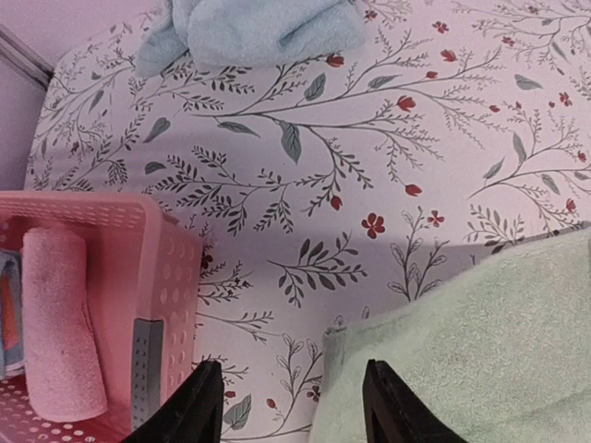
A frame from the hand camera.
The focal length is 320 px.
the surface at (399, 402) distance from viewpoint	67 mm
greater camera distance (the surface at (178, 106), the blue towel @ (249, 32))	the surface at (178, 106)
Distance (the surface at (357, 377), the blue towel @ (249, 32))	267 mm
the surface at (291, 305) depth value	211 mm
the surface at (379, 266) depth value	207 mm
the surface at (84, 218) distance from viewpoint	216 mm
